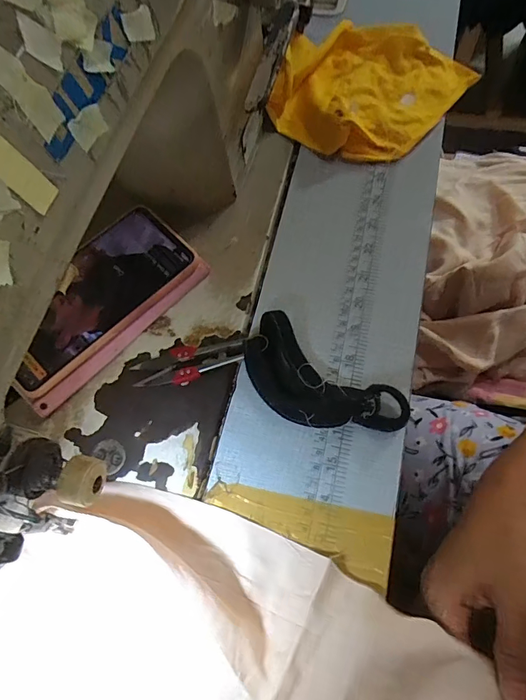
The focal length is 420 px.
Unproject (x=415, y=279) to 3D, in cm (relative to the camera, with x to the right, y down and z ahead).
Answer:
(12.3, -5.7, 34.0)

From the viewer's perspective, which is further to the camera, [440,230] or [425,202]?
[440,230]

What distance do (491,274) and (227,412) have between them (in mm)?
333

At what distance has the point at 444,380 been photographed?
475 millimetres

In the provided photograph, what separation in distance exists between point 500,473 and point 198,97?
1.039 ft

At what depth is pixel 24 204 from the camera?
0.468 feet

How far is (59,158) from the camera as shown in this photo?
155 mm

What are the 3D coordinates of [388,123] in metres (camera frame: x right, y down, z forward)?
(0.113, -0.204, 0.379)

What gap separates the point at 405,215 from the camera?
1.200ft

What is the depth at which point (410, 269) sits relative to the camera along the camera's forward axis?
34.4cm

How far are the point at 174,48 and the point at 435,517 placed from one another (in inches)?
15.44

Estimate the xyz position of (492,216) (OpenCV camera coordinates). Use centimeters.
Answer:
(30.7, -17.9, 56.3)

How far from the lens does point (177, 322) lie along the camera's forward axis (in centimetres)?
33.3

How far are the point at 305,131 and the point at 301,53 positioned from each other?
74mm

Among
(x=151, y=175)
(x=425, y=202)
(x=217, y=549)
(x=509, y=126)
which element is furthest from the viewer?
(x=509, y=126)

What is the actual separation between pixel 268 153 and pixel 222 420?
251 mm

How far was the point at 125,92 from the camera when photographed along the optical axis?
180 mm

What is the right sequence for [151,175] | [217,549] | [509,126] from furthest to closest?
[509,126] → [151,175] → [217,549]

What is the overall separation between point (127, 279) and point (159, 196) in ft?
0.250

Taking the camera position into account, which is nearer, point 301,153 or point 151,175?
point 151,175

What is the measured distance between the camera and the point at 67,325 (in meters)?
0.312

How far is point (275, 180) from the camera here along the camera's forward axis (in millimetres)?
377

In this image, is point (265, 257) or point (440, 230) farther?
point (440, 230)
